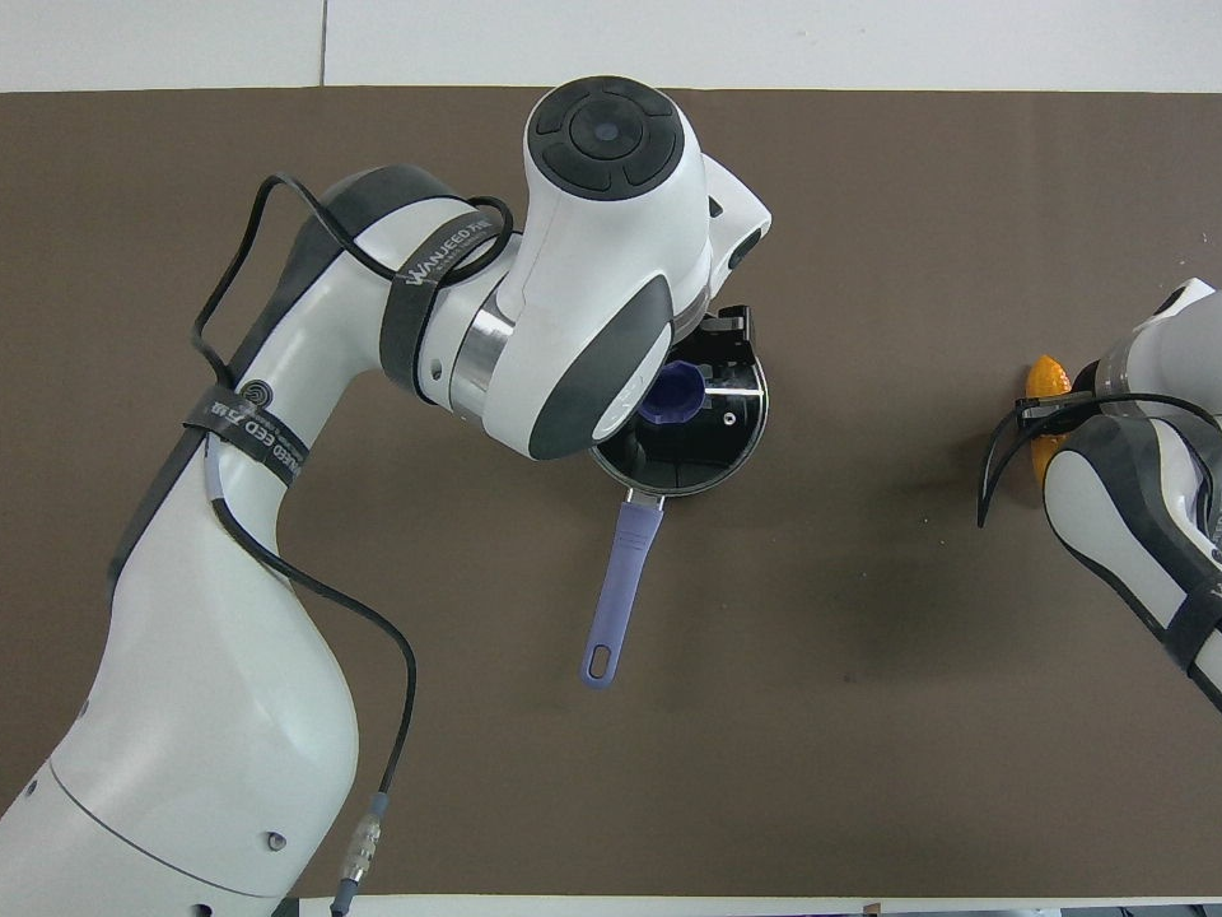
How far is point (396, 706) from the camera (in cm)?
83.2
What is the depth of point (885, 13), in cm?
91.5
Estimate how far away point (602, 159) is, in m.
0.377
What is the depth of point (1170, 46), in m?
0.910
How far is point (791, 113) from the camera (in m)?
0.890
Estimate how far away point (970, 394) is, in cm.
86.5
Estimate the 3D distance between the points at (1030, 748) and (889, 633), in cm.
16.7
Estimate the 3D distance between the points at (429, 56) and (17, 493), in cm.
59.6
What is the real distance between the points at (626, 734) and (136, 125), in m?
0.795
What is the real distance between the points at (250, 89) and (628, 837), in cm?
83.8
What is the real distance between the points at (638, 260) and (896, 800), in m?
0.628
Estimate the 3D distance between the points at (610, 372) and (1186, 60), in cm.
83.8
